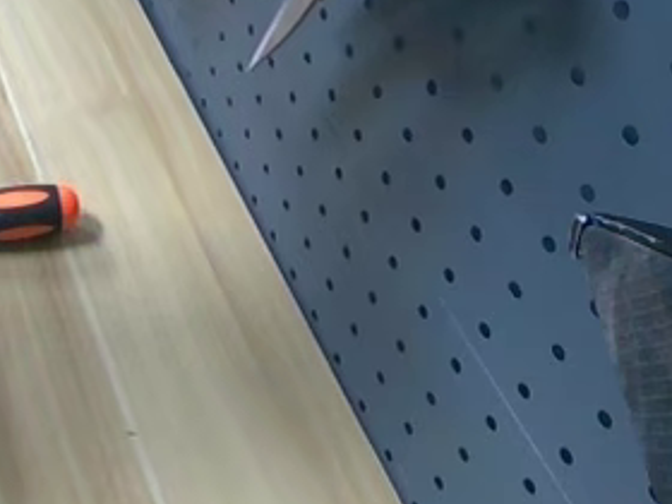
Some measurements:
Looking at this photo, is the point at column 538, row 104 or the point at column 651, row 291 farther from where the picture was taken? Use a full sentence.
Between the point at column 651, row 291 and the point at column 538, row 104, the one that lies farther from the camera is the point at column 538, row 104.

Looking at this photo, is the point at column 627, row 198 or the point at column 121, row 474 farther from where the picture was taken? Use a full sentence.
Between the point at column 121, row 474 and the point at column 627, row 198, the one that lies farther from the camera is the point at column 121, row 474.

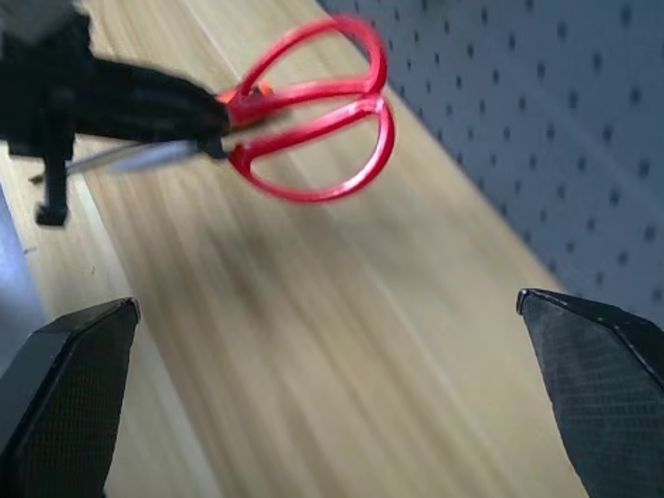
Looking at this photo, is the point at column 175, row 237 or the point at column 515, row 493 farther from where the picture was taken? Use a full sentence.
Between the point at column 515, row 493 and the point at column 175, row 237, the one that lies farther from the camera is the point at column 175, row 237.

Looking at this photo, is the point at column 370, row 398 or the point at column 462, row 246 farther from where the picture was taken? Use a full sentence.
Between the point at column 462, row 246 and the point at column 370, row 398, the one that lies farther from the camera is the point at column 462, row 246.

